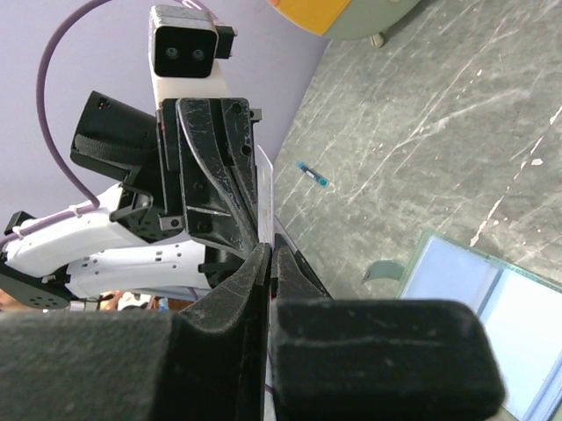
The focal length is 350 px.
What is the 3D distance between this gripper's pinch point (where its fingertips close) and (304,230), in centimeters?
43.7

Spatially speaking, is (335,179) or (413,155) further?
(335,179)

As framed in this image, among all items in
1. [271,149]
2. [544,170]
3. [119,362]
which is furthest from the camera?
[271,149]

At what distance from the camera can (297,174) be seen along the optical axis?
0.662 m

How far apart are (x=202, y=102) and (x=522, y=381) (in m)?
0.312

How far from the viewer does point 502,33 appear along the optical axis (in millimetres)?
354

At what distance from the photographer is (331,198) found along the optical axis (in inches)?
21.31

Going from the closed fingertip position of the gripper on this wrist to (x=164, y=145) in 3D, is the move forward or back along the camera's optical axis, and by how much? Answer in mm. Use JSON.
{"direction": "forward", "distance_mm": 91}

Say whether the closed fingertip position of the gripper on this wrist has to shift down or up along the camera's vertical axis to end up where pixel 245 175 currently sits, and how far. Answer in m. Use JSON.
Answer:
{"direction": "up", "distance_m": 0.038}

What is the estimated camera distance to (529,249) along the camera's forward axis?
277 mm

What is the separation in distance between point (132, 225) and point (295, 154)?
389 mm

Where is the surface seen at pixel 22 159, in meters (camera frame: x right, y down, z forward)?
(-0.477, -0.088, 0.613)

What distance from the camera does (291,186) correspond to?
66.7cm

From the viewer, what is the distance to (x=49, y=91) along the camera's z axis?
0.587m

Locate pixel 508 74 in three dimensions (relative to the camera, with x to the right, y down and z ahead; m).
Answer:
(0.217, -0.131, 0.335)

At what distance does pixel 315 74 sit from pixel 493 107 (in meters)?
0.434

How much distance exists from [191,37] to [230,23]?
1.560 ft

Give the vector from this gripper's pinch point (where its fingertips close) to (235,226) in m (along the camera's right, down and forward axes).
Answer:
(-0.030, -0.005, 0.070)

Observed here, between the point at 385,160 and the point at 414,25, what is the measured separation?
200 millimetres

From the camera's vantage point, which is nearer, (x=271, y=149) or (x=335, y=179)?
(x=335, y=179)

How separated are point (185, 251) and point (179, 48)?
0.310 m

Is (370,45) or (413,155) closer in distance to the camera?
(413,155)

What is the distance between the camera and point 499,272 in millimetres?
293

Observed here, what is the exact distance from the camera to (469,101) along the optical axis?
36.7cm

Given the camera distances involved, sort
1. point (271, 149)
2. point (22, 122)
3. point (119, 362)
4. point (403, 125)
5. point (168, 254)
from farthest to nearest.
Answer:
point (271, 149) > point (22, 122) > point (168, 254) > point (403, 125) > point (119, 362)

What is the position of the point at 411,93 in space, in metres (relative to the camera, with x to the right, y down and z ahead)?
(0.162, -0.150, 0.449)

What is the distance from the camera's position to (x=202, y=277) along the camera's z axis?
1.590ft
